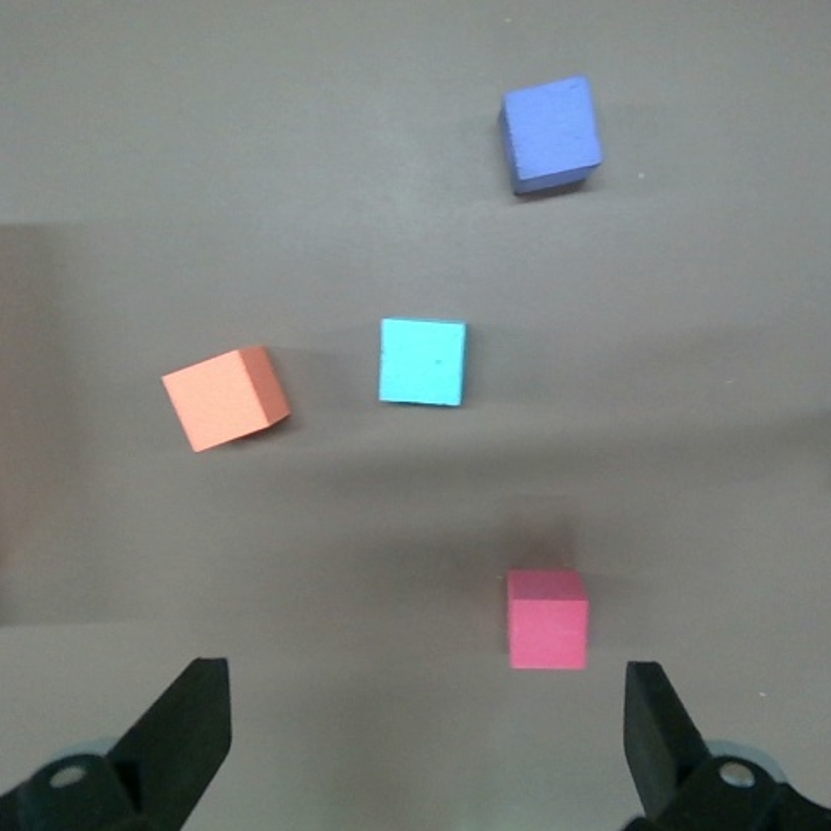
<question>Suppose a coordinate system puts the pink block located at [546, 601] at a lower x than the orange block located at [227, 397]. Toward which image side, left or right, does x increase?
A) left
B) right</question>
<answer>A) left</answer>
<question>Trimming the picture strip by strip from its top, does the orange block located at [227, 397] survive longer than the pink block located at [546, 601]?
A) no
B) yes</question>
<answer>A) no</answer>
<question>Loading items starting from the right side of the image, is the pink block located at [546, 601] loaded before or after the orange block located at [227, 397]?
A) after
B) before</question>
<answer>B) before</answer>
